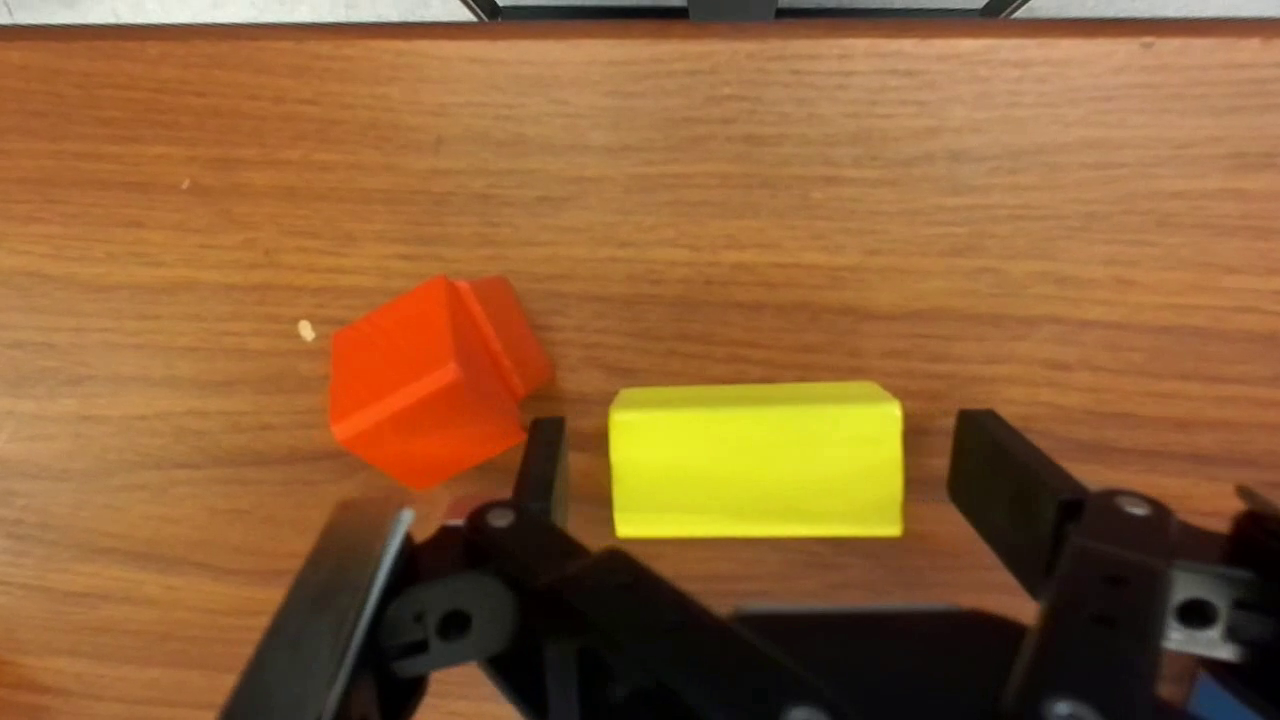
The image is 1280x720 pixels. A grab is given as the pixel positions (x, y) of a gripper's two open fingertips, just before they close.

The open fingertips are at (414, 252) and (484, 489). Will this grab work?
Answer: Yes

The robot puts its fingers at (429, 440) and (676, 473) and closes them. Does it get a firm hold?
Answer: No

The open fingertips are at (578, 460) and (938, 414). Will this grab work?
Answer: Yes

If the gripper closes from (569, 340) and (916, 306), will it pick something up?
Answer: No

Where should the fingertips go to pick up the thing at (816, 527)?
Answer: [[748, 338], [752, 547]]

